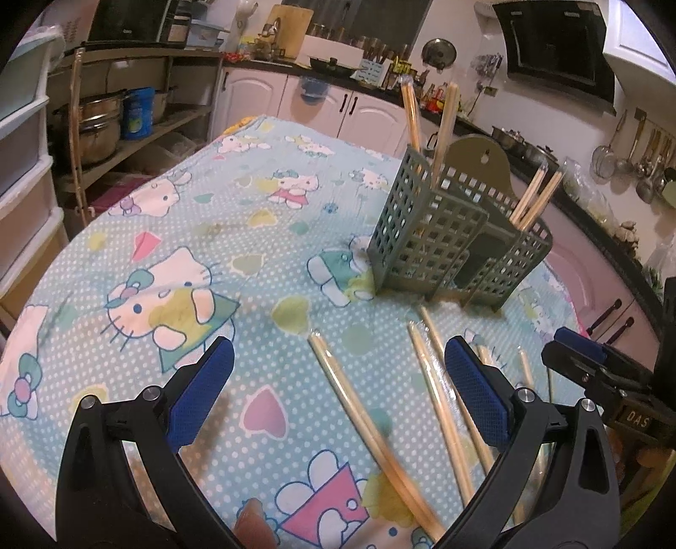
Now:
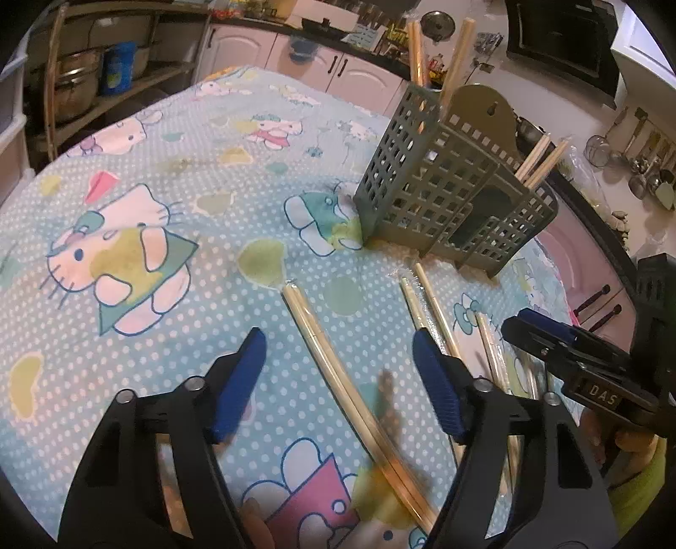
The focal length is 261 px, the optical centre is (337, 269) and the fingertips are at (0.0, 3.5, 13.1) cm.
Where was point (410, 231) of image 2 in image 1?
[415, 280]
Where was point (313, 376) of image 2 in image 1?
[333, 403]
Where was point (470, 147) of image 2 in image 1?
[461, 205]
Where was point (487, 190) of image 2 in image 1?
[481, 237]
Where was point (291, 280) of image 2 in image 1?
[315, 328]
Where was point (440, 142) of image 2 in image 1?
[434, 205]
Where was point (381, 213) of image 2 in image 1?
[389, 267]
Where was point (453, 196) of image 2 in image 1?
[451, 246]
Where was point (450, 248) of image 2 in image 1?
[453, 289]
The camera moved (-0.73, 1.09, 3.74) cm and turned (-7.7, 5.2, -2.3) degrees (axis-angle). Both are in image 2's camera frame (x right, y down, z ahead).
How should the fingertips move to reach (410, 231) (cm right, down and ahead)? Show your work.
In image 1: (415, 280)
Lens distortion: small
Corrected for the turn = (415, 280) rotated by (7.7, -5.2, 2.3) degrees = (390, 248)
Disparity in x = 390 - 410 = -20 px
Pixels from centre = 390 - 337 = 53 px
Depth = (focal length * move right - pixels from centre * move ahead) / disparity = (261 * (-0.73) - 53 * 3.74) / (-20) = (-190.53 - 198.22) / (-20) = -388.75 / (-20) = 19.4 cm
Right of the camera ≈ 5.6 cm
Down from the camera ≈ -2.9 cm
Offset = (right, down, depth) - fingertips = (5.6, -2.9, 19.4) - (0.0, 3.5, 13.1) = (5.6, -6.4, 6.3) cm
Would the fingertips close on that exact spot? no
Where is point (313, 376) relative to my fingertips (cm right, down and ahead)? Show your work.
In image 1: (333, 403)
Lens distortion: too large to triangulate
Depth ≈ 11.8 cm
Right of the camera ≈ -1.2 cm
Down from the camera ≈ 5.1 cm
Offset = (right, down, depth) - fingertips = (-1.2, 5.1, 11.8) - (0.0, 3.5, 13.1) = (-1.2, 1.6, -1.3) cm
Would the fingertips close on that exact spot? maybe
